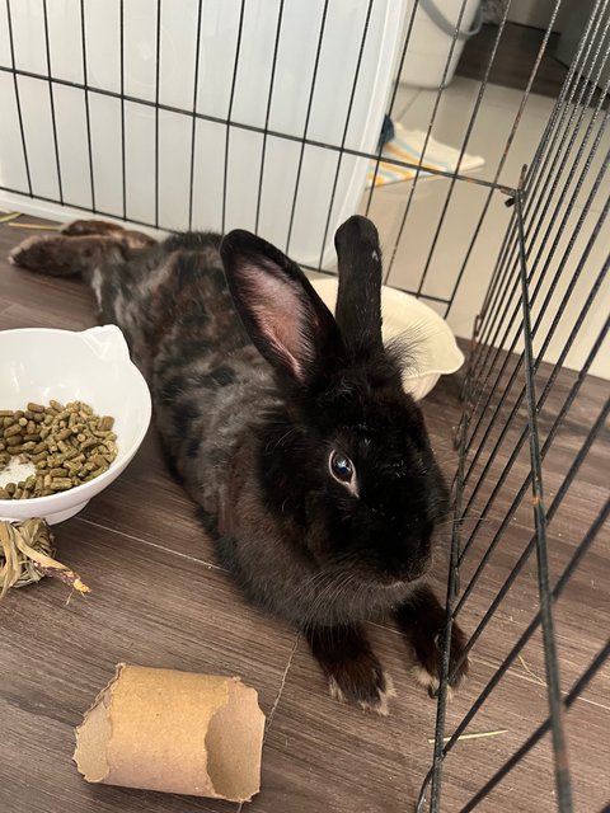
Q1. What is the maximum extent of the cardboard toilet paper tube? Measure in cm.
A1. Roughly 9.0cm at its longest.

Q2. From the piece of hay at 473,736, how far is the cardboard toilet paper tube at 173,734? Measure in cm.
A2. roughly 17.4cm

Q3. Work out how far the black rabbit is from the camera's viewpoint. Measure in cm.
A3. Its depth is about 57.8cm.

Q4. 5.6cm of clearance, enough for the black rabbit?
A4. No.

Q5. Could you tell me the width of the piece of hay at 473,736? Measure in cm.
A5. Maybe 0.4cm.

